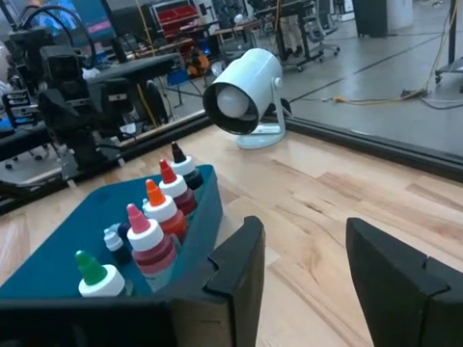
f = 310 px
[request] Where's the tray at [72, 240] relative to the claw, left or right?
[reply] left
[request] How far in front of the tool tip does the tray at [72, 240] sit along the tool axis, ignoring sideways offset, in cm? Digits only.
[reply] 23.0
